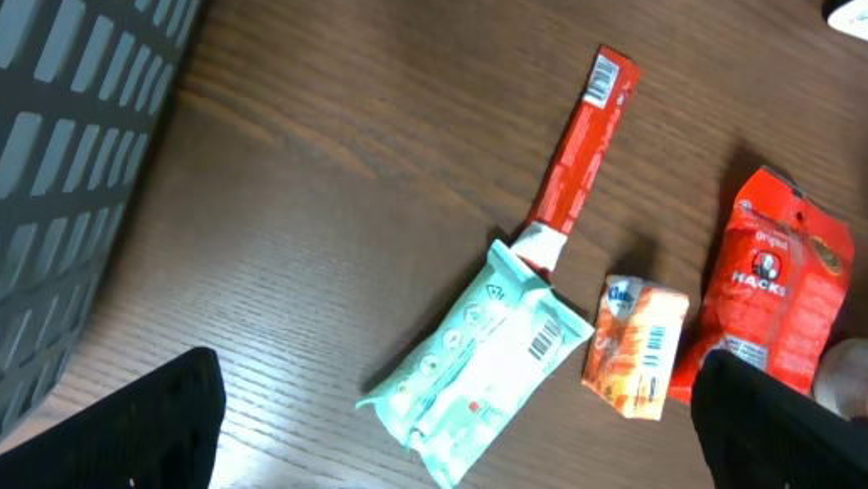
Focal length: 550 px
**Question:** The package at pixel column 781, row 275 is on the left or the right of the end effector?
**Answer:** right

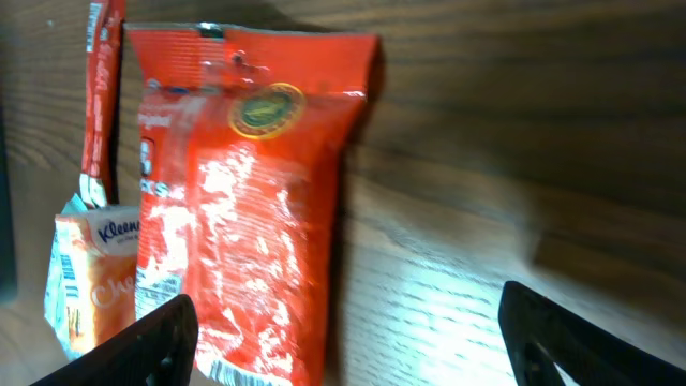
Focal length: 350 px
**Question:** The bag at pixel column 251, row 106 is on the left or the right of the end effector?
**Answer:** left

